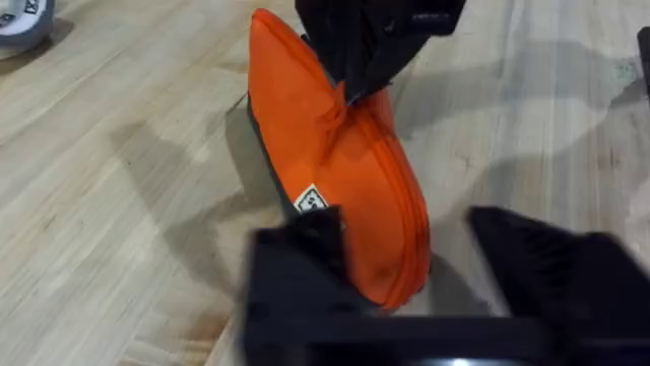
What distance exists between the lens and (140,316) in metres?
0.225

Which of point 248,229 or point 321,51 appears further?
point 248,229

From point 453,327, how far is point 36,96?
0.380 metres

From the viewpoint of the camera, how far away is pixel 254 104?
285mm

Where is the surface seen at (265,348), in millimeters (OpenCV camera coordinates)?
(-15, 42, 97)

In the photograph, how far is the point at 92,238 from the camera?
0.251 m

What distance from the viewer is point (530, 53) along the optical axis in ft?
1.393

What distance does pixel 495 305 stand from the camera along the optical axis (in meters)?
0.247

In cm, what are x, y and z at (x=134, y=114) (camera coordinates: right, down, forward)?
(-16.2, -6.2, 32.0)

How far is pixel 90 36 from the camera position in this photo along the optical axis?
0.377 m

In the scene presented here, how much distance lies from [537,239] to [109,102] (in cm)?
34.0

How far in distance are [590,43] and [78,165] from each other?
0.561m

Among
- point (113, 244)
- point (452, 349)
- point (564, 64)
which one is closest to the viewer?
point (452, 349)

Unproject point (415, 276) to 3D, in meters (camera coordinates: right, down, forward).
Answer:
(0.050, 0.048, 0.199)

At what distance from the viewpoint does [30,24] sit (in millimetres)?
336

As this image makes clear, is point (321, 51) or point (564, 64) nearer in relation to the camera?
point (321, 51)

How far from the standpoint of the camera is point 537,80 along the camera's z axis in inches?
15.59

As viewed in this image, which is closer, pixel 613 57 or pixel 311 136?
pixel 311 136

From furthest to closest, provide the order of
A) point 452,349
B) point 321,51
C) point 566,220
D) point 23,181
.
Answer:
point 566,220
point 23,181
point 321,51
point 452,349

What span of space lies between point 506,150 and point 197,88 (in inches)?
11.31

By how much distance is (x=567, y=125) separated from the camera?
0.358 m

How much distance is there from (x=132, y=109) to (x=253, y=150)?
11.6 centimetres

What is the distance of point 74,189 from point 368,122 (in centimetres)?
22.2
